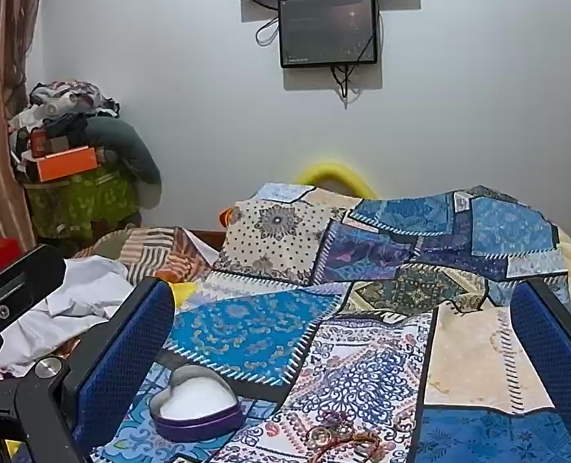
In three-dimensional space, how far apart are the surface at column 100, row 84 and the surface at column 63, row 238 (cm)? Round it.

Close to 83 centimetres.

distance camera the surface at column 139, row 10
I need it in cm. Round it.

168 centimetres, roughly.

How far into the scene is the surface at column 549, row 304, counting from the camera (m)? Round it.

The camera is 0.09 metres from the surface at column 549, row 304.

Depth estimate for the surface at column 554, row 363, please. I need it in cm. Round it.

The surface at column 554, row 363 sits about 9 centimetres away.

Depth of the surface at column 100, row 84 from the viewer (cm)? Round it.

Looks like 189 centimetres.

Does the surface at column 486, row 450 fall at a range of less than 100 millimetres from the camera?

No

